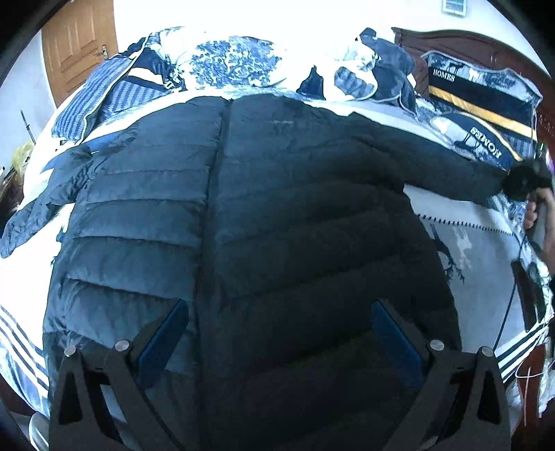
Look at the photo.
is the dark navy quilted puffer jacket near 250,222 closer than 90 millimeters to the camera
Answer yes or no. No.
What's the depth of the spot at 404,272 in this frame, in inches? The depth is 7.2 inches.
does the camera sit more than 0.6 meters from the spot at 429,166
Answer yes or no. No.
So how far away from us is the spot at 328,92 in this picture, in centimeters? I'd estimate 51.0 centimeters.
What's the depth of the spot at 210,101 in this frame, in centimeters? Estimated at 37.2 centimeters.
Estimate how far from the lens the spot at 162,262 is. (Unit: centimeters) The camera is 17.3 centimeters from the spot at 162,262.
